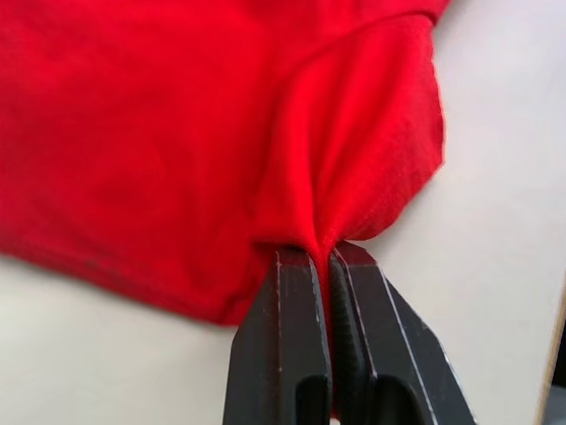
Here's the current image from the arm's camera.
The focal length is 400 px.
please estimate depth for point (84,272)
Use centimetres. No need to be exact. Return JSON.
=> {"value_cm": 12}
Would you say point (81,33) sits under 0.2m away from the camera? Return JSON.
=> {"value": true}
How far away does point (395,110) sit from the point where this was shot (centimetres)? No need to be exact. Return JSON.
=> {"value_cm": 11}
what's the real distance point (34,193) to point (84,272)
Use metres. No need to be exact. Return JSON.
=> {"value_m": 0.03}
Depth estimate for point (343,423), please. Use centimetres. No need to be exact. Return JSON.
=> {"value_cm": 7}
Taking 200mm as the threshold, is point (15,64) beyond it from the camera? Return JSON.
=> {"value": false}
